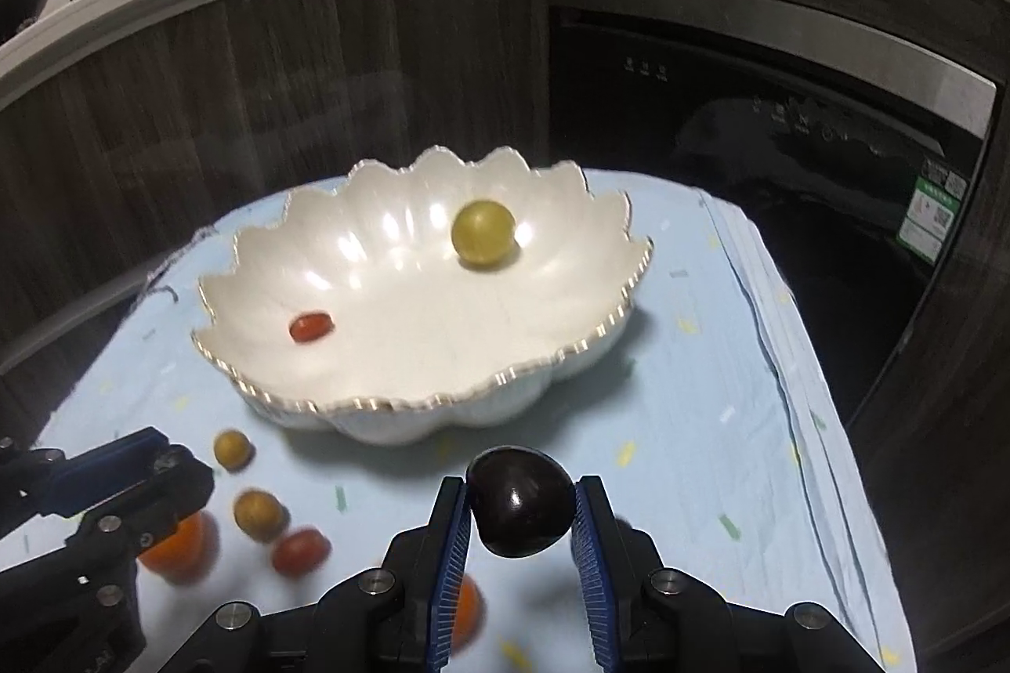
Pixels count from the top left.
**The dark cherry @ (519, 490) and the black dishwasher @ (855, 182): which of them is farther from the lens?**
the black dishwasher

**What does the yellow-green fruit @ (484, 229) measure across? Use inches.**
1.8 inches

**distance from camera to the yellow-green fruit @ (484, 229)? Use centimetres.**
33.4 centimetres

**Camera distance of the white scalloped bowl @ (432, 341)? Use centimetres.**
30.5 centimetres

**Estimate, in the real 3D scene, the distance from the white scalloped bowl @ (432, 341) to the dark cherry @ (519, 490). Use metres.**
0.207 metres

